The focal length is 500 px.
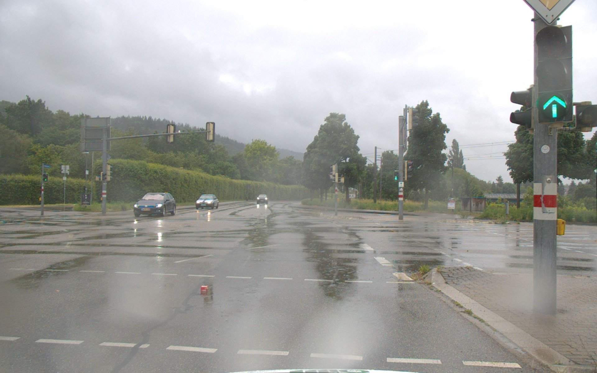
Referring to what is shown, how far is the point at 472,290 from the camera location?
779 cm

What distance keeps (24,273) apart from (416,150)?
38.5 metres

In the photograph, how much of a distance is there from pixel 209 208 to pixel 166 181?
703 centimetres

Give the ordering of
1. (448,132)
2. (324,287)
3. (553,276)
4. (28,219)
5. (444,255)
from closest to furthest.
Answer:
(324,287), (553,276), (444,255), (448,132), (28,219)

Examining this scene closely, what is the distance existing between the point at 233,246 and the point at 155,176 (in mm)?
38507

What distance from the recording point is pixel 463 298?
23.8ft

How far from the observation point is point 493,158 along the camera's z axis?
6.57m

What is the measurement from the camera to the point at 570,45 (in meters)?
6.27

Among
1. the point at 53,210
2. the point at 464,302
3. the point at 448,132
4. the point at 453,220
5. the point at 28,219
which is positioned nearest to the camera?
the point at 464,302

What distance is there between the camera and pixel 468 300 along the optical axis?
23.3 feet

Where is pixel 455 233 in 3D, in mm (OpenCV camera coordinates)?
(5907, 1843, 19529)

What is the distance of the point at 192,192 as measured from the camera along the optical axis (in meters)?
63.8

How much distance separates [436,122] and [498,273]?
35.0 metres

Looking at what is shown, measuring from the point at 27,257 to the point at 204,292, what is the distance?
602cm

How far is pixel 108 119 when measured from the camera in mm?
37299

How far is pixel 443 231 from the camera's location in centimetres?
2050

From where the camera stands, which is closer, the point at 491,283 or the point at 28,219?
the point at 491,283

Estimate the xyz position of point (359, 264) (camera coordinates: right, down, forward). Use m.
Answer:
(1.19, 1.64, 10.66)

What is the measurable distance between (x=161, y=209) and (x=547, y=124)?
29.5m

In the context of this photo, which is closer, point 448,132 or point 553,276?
point 553,276

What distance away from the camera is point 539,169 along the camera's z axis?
121ft

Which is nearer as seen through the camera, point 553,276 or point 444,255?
point 553,276

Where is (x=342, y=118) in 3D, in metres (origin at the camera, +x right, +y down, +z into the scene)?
(4.15, -6.58, 53.05)
